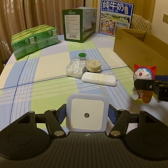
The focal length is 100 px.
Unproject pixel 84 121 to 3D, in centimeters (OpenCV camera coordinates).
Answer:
(0.0, 5.4, 13.1)

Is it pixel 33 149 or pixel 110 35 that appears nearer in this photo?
pixel 33 149

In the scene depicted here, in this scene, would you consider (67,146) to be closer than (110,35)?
Yes

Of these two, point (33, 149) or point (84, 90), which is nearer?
point (33, 149)

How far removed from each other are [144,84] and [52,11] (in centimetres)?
147.1

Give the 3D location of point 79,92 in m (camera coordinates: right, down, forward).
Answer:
(-0.013, 0.025, 0.284)

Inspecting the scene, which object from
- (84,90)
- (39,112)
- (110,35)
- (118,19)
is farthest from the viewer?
(110,35)

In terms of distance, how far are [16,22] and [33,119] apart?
1608 millimetres

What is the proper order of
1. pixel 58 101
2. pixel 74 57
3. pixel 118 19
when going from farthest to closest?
pixel 118 19, pixel 74 57, pixel 58 101

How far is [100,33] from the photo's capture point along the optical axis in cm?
65.9

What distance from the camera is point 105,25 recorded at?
1.962 feet

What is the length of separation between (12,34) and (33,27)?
1.270 feet

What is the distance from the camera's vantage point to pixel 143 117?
7.5 cm

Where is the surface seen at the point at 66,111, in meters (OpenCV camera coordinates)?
(-0.025, 0.040, 0.136)

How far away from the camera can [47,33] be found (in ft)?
1.44

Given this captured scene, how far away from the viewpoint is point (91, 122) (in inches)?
5.12

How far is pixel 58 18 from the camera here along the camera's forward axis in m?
1.14

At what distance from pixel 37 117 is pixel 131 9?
2.366 feet

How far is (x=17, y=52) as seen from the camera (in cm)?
38.2

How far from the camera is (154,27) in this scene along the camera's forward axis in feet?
2.25

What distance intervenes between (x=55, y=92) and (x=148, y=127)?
26.4cm

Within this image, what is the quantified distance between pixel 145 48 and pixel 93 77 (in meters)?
0.20

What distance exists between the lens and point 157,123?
0.196 feet
